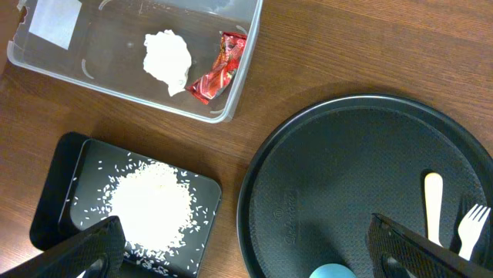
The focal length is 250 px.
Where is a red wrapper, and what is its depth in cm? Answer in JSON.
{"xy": [206, 89], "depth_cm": 37.6}
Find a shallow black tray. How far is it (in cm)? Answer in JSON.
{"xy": [343, 162], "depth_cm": 37.2}
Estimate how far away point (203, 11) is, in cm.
41.4
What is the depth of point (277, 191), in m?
0.38
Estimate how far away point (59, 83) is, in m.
0.44
